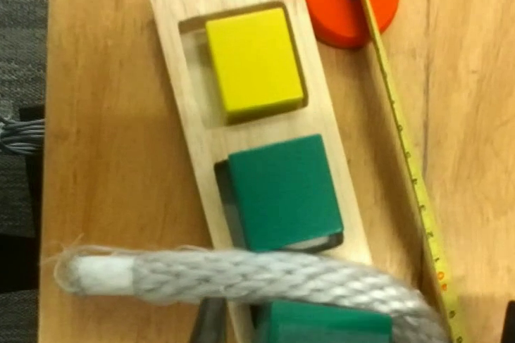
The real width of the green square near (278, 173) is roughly 3.2 cm.
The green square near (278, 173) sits 16.7 cm from the camera.
